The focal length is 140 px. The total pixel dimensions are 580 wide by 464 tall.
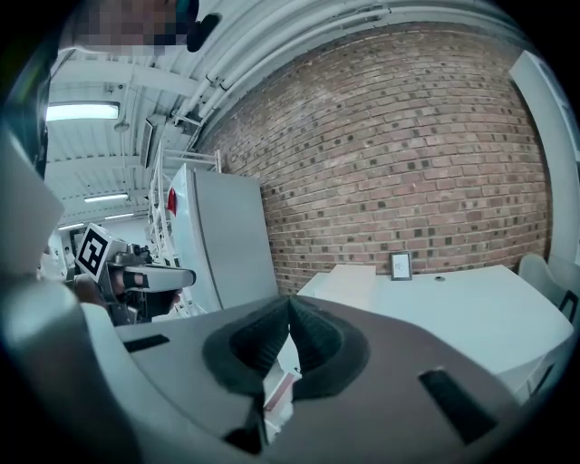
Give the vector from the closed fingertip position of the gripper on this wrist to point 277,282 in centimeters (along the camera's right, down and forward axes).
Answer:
(-9.9, 40.2, 104.5)

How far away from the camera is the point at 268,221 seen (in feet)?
3.581

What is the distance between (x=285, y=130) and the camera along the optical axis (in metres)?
0.870

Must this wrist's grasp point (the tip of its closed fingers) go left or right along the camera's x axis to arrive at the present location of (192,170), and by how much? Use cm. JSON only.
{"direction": "left", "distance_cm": 49.3}

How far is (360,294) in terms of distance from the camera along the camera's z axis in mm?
486

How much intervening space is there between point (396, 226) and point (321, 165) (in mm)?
556

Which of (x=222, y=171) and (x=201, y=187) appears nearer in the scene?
(x=201, y=187)

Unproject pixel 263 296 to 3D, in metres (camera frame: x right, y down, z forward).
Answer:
(-0.194, 0.485, 0.932)

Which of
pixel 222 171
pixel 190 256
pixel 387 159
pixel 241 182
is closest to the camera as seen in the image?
pixel 387 159

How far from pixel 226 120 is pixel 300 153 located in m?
1.136

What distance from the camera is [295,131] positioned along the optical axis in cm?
83.0

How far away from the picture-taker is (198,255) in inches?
23.73

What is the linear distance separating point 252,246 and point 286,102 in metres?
1.100

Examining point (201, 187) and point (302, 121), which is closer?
point (201, 187)

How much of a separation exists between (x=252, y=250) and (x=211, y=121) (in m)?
1.772

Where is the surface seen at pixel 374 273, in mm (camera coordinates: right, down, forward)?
(438, 222, 626)

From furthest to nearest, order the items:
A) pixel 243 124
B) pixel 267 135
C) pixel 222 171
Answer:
pixel 222 171 → pixel 243 124 → pixel 267 135

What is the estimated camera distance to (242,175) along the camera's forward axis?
1.179 metres

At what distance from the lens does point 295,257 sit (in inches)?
39.55

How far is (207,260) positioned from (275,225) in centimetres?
56.2

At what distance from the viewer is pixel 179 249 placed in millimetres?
778

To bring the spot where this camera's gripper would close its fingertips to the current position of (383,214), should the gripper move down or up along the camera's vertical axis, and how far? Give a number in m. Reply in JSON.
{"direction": "up", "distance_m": 0.138}

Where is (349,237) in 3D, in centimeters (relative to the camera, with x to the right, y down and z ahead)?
(35.2, 4.5, 77.3)

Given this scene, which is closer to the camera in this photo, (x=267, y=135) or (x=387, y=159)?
(x=387, y=159)

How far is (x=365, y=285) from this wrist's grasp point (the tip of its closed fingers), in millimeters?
582

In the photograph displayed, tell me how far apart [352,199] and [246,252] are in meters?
0.721

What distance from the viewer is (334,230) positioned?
81.4 centimetres
